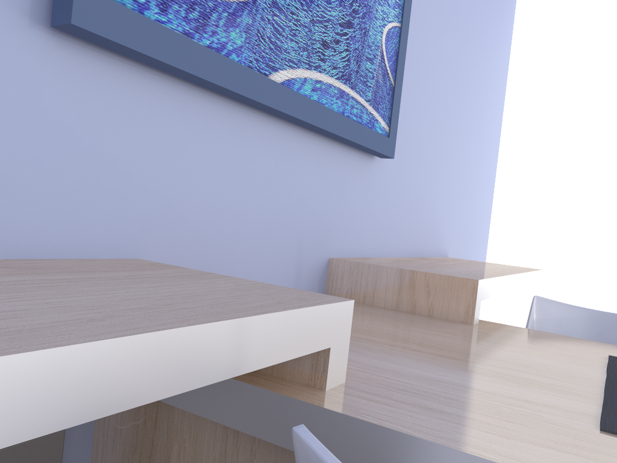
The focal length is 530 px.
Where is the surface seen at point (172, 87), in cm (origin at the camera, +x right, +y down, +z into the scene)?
(-27, -28, 105)

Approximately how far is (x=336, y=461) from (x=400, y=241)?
6.07 ft

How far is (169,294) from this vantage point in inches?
25.5

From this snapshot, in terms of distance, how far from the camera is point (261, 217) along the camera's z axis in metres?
1.34

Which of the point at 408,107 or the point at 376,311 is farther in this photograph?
the point at 408,107

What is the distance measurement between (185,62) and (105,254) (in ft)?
1.23

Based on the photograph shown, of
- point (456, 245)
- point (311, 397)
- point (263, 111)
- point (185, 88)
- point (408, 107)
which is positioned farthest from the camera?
point (456, 245)

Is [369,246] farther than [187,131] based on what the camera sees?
Yes

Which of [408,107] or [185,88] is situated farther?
[408,107]

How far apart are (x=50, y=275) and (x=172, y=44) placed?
47cm

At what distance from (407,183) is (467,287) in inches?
31.6

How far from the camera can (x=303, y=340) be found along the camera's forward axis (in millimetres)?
665

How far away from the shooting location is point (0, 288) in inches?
22.3

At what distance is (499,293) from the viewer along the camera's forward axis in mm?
1703

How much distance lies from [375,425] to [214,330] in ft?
0.80

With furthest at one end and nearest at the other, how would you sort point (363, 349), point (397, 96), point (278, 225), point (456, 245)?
point (456, 245) > point (397, 96) > point (278, 225) > point (363, 349)

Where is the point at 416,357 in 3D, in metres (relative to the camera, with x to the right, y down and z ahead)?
(0.20, 0.23, 0.99)

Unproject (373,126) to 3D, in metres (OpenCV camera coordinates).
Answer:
(0.20, -0.33, 1.68)

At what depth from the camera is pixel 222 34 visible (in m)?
1.05

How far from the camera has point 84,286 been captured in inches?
25.0

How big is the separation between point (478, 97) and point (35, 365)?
9.67 ft

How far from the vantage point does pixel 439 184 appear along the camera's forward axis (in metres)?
2.53

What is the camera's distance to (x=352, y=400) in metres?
0.71
